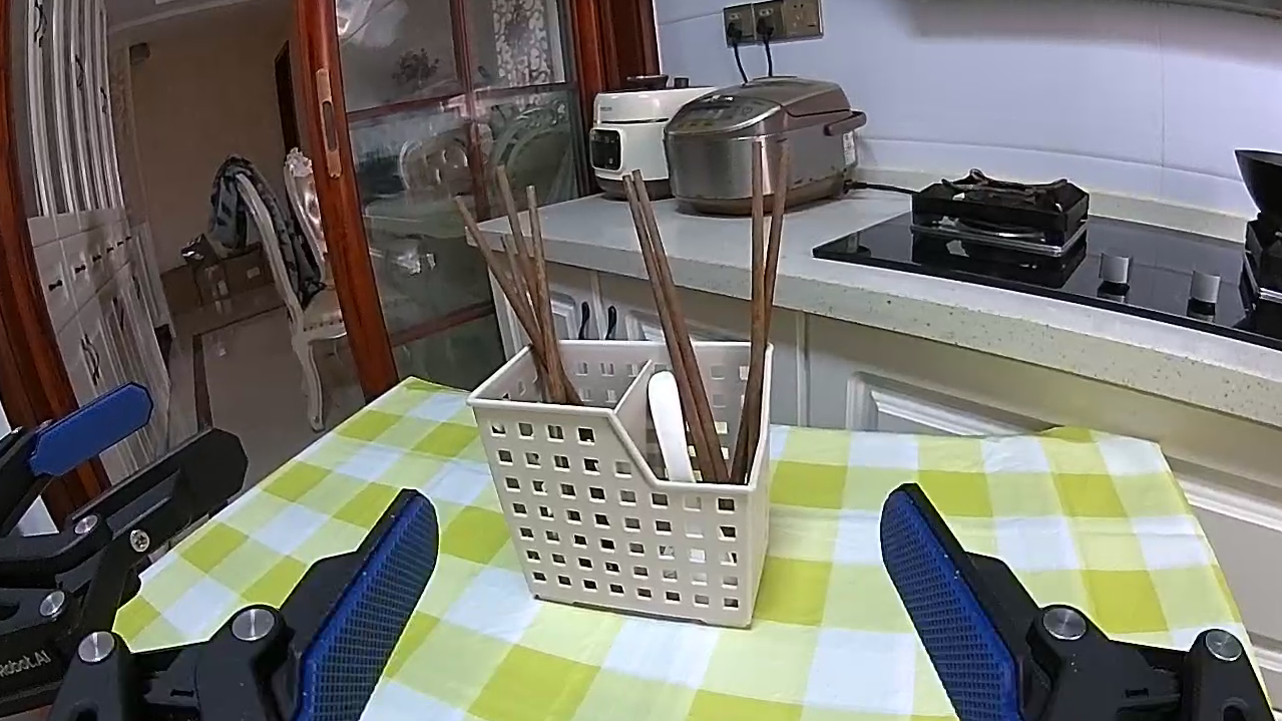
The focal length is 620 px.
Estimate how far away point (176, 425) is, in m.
2.344
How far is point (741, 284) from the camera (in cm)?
71.0
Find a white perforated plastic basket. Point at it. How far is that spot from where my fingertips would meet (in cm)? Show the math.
Where the fingertips would meet: pixel (666, 505), depth ≈ 12.9 cm
White perforated plastic basket: pixel (603, 532), depth ≈ 32.4 cm
Ahead = object depth - fingertip depth = 32.4 - 12.9 = 19.5 cm
Right of the fingertips ≈ -3.2 cm
Down from the fingertips ≈ 7.1 cm
Straight-line distance = √(ahead² + right² + down²) = √(19.5² + (-3.2)² + 7.1²) = 21.0 cm
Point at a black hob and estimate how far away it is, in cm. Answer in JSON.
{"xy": [1166, 257], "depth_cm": 57.1}
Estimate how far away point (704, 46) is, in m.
1.366
